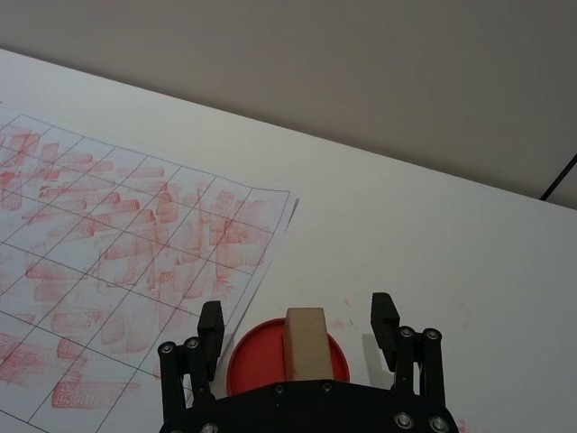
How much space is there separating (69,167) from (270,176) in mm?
155

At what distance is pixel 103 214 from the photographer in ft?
0.82

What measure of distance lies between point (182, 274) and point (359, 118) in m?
0.19

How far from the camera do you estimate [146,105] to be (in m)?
0.32

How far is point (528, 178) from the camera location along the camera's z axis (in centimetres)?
30.7

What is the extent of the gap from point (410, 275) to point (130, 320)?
0.603ft

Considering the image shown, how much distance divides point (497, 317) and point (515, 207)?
0.10 metres

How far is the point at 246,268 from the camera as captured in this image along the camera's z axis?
0.24 meters

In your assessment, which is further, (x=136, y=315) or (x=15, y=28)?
(x=15, y=28)

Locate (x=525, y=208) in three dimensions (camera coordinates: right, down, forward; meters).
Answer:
(0.190, -0.006, 0.284)

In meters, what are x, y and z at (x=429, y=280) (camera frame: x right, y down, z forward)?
(0.096, 0.045, 0.243)

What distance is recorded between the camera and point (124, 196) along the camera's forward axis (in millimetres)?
260

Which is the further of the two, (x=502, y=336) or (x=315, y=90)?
(x=315, y=90)

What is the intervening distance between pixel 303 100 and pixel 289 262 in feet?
0.49

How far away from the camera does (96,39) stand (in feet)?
1.08

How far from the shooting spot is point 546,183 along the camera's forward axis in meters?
0.31

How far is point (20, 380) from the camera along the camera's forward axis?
18.9 centimetres

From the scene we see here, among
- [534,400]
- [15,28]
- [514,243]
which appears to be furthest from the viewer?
[15,28]

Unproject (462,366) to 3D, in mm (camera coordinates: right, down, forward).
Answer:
(105, 92, 214)

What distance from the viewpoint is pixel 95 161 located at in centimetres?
27.6

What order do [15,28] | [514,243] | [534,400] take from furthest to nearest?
[15,28]
[514,243]
[534,400]

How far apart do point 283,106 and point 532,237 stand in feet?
0.75

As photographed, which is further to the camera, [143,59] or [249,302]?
[143,59]
